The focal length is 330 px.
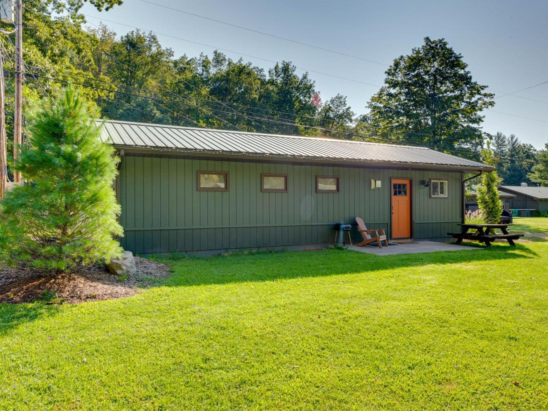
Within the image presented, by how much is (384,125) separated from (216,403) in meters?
28.5

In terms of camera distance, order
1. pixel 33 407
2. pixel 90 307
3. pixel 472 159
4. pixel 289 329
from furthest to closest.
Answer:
pixel 472 159 → pixel 90 307 → pixel 289 329 → pixel 33 407

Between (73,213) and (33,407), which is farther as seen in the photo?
(73,213)

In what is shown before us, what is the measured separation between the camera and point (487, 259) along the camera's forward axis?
707cm

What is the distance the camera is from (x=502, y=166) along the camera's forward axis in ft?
187

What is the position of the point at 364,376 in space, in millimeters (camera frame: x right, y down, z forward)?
(655, 1236, 2383)

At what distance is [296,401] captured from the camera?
211 cm

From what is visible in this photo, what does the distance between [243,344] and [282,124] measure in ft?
87.1

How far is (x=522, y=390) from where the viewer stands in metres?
2.22

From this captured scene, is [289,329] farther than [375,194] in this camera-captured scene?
No

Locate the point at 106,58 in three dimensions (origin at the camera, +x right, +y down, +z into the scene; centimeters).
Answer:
(-1300, -1145, 2617)

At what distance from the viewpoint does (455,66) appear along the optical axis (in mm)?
24986

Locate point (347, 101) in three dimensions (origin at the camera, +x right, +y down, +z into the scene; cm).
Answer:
(728, -1035, 3275)

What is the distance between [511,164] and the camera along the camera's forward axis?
5589 centimetres

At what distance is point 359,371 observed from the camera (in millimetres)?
2438

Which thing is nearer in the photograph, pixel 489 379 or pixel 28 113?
pixel 489 379

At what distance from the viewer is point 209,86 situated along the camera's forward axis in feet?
92.3

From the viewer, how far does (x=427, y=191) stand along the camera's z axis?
409 inches

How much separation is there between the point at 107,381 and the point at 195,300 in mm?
1782

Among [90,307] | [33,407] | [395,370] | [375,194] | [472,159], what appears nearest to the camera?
[33,407]

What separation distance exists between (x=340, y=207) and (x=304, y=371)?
699 cm

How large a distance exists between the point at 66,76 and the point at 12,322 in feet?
43.6

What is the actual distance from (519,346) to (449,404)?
129 centimetres
